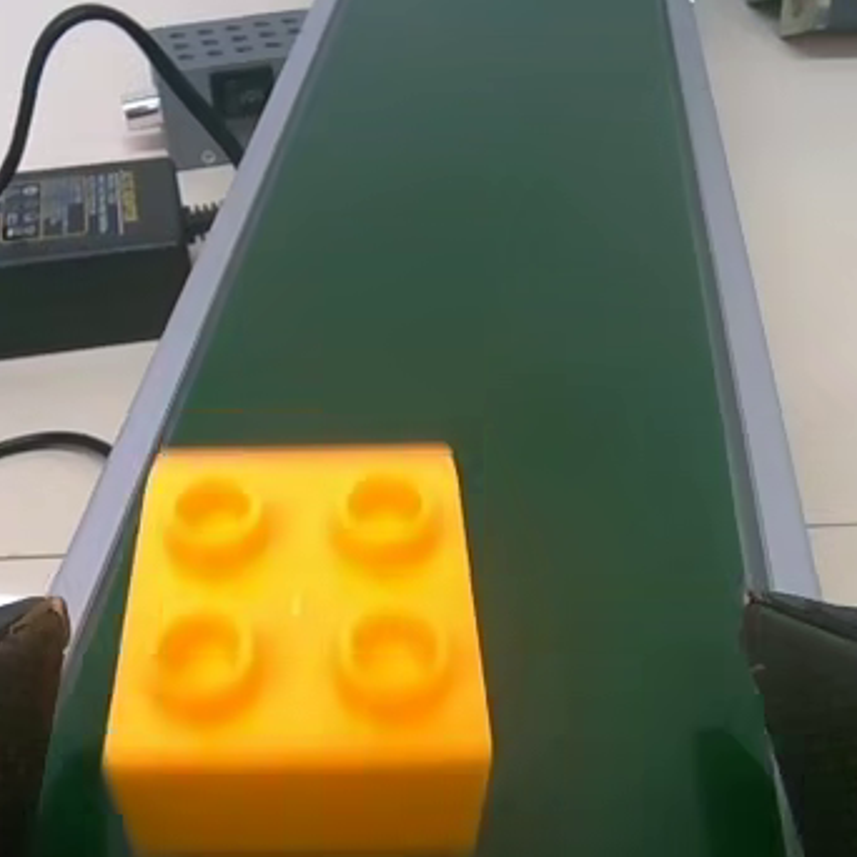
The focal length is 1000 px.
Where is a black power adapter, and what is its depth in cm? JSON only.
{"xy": [76, 259], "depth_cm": 26.6}
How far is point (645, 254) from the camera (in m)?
0.18
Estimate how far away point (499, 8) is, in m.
0.26
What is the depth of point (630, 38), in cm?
24.3
